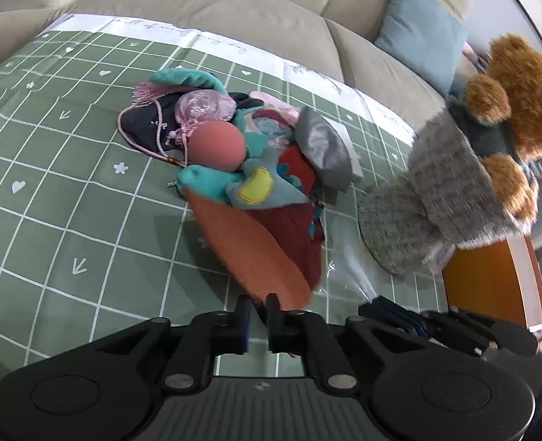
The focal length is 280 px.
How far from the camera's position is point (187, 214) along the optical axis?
22.7 cm

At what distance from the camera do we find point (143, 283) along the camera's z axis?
0.183m

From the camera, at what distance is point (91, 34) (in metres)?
0.302

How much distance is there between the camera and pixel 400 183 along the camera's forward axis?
26.6 cm

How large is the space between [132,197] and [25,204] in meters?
0.101

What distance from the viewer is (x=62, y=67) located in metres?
0.246

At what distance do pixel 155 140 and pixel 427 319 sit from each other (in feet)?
0.890

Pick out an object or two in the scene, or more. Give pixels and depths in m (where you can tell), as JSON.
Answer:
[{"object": "tabletop", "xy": [56, 228], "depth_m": 0.169}, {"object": "rust-brown felt sheet", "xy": [257, 254]}]

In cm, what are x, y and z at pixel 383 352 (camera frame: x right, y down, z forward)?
(3.3, 3.8, 6.9)

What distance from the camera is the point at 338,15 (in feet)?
2.890

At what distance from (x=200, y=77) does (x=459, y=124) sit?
25.8cm

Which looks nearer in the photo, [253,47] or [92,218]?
[92,218]

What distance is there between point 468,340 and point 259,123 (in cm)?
27.9

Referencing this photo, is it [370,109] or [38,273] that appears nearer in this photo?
[38,273]

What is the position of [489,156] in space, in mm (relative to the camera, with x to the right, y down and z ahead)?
(185, -57, 175)

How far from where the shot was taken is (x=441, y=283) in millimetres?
332

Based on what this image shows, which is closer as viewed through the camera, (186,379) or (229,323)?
(186,379)

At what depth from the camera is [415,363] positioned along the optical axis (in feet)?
0.200
